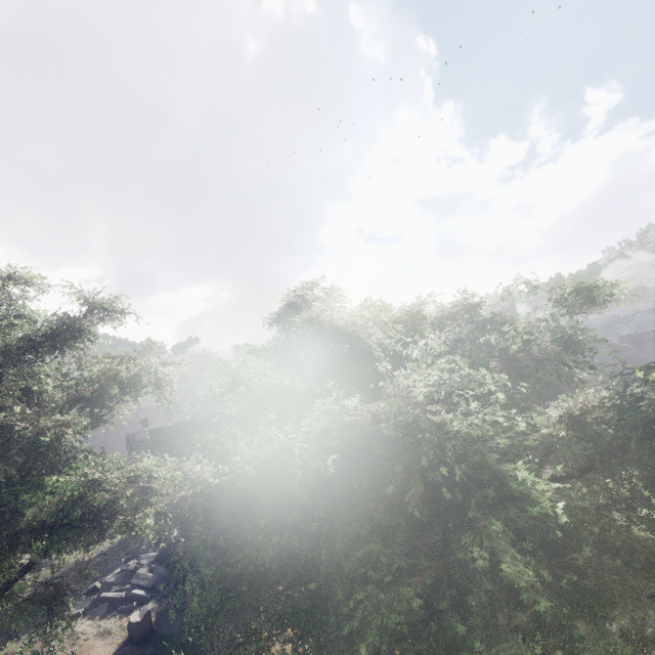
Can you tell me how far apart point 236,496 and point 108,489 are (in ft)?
9.48

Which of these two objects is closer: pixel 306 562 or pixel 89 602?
pixel 306 562

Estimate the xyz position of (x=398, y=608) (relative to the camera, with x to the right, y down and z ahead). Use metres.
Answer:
(0.42, 1.65, 1.93)

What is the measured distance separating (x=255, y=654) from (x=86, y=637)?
848 cm

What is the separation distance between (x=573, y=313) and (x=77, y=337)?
9.35 metres

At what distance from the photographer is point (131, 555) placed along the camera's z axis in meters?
12.0

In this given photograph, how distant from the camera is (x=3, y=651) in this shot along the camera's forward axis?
8.44 metres

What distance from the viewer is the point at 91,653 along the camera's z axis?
8141 mm

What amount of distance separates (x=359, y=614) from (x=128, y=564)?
1294cm

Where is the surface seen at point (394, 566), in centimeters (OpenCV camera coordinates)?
(42, 149, 204)

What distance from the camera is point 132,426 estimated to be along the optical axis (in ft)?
134

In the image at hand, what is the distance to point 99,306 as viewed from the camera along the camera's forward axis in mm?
7770

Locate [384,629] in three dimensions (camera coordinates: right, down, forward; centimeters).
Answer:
(65, 345, 373)

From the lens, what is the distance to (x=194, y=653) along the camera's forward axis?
25.7 feet

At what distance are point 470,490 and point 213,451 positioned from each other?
234cm

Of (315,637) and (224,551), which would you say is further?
(224,551)

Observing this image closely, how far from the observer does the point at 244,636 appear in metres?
3.96

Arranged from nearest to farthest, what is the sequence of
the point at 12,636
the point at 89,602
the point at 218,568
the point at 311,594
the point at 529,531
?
the point at 529,531
the point at 311,594
the point at 218,568
the point at 12,636
the point at 89,602

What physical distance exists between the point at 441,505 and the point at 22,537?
6.37m

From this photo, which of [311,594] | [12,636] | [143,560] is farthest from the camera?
[143,560]

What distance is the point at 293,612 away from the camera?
14.9 feet

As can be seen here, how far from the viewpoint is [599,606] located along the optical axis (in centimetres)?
286

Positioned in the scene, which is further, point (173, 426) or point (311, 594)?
point (173, 426)
